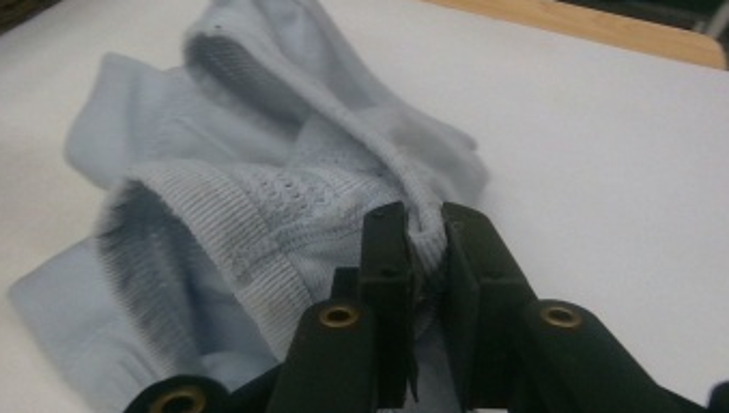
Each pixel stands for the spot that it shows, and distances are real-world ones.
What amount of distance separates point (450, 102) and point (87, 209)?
0.238m

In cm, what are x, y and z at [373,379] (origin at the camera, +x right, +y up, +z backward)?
(0.1, -2.3, -6.0)

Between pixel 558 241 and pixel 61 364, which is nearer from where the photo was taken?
pixel 61 364

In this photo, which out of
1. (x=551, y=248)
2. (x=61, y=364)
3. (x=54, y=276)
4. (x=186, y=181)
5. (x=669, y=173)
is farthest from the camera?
(x=669, y=173)

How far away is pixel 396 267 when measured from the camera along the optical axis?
0.083 m

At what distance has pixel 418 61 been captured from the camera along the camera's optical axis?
14.12 inches

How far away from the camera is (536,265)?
245 mm

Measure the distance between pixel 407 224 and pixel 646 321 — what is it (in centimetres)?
18.0

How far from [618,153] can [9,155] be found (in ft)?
1.250

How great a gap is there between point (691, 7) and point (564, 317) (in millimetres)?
2078

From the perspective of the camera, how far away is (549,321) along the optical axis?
0.070 metres

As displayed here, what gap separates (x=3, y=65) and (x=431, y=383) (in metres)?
0.391

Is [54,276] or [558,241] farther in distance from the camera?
[558,241]

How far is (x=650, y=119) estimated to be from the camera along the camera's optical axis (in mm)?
321

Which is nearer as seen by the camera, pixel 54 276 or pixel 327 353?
pixel 327 353

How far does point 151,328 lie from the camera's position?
5.24 inches

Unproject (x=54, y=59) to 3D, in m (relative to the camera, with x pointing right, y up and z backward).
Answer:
(-0.228, 0.108, -0.349)

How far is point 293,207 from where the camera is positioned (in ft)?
0.362

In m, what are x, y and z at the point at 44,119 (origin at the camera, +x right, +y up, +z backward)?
(-0.209, 0.057, -0.309)

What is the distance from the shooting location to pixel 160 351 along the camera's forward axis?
0.138 meters

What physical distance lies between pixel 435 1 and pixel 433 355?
1.392 feet

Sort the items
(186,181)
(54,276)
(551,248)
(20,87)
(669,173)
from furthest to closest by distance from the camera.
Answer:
1. (20,87)
2. (669,173)
3. (551,248)
4. (54,276)
5. (186,181)

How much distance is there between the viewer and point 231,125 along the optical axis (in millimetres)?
188
